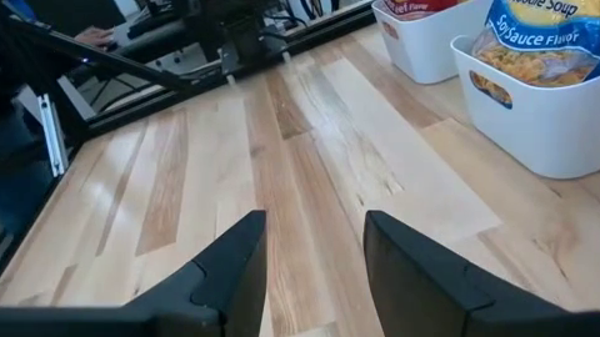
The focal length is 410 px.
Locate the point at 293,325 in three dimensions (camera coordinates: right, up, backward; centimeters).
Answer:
(-0.5, -10.4, -27.1)

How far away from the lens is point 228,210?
39.3cm

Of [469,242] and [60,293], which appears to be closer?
[469,242]

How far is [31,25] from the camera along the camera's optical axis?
0.64 m

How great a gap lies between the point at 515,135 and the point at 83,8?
128.40 inches

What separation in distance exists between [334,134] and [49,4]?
3096 millimetres

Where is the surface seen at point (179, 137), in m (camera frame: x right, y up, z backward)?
(-0.171, 0.043, -0.562)

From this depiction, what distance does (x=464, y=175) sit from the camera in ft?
1.09

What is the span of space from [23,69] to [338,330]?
2.251 ft

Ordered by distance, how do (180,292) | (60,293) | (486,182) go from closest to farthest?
(180,292), (486,182), (60,293)

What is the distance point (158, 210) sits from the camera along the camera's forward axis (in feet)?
1.42

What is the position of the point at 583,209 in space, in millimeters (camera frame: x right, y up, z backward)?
(185, -26, -272)

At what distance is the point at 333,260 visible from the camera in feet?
1.00

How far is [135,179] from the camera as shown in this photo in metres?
0.51

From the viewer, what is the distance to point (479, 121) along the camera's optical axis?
35.6 cm

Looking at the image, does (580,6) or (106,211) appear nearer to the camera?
(580,6)

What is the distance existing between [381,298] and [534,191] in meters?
0.25

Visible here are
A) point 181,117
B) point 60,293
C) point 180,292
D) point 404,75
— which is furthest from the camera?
point 181,117

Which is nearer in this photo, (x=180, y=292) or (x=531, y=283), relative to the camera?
(x=180, y=292)

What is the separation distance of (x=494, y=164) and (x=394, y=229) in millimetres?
273

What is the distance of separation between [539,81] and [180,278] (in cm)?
29.0

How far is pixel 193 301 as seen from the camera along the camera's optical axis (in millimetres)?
60

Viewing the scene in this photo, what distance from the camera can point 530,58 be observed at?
0.28m
